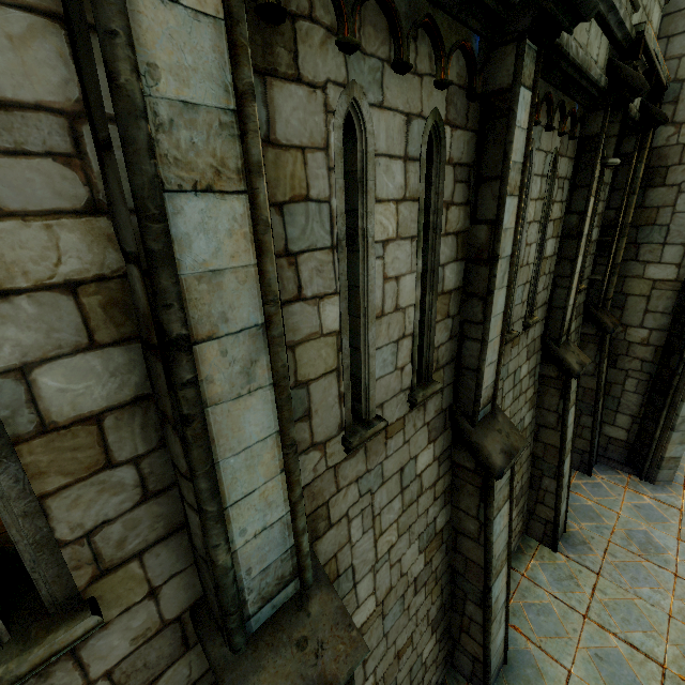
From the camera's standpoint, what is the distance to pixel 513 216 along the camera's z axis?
364 cm

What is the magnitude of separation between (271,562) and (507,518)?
4061mm

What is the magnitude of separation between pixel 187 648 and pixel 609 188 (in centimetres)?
1047

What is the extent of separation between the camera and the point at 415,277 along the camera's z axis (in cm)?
311

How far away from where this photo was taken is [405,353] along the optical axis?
3.28 meters

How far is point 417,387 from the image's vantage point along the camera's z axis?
3615 mm

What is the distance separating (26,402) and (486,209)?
3731mm

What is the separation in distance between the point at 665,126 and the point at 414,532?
33.1ft

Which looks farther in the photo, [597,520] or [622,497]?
[622,497]

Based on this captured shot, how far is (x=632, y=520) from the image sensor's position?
8258 millimetres

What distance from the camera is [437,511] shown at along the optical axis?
4.48 meters

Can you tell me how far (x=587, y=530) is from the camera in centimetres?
805

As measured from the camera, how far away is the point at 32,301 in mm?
1318

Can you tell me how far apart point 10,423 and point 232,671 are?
1.93 metres

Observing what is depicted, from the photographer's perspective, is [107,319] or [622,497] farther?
[622,497]

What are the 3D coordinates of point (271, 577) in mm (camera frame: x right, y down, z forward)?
(-462, 1525, 2223)

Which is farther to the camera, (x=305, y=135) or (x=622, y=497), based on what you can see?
(x=622, y=497)

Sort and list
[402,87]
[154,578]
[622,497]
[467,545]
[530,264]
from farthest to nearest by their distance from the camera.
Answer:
[622,497]
[530,264]
[467,545]
[402,87]
[154,578]

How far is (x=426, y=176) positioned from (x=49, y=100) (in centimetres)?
263

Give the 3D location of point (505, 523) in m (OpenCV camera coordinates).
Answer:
(2.31, 2.57, 4.86)

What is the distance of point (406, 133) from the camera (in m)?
2.61

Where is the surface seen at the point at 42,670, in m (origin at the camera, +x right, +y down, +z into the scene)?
(-1.45, 1.58, 1.65)

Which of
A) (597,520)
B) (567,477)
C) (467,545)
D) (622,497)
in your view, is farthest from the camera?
(622,497)
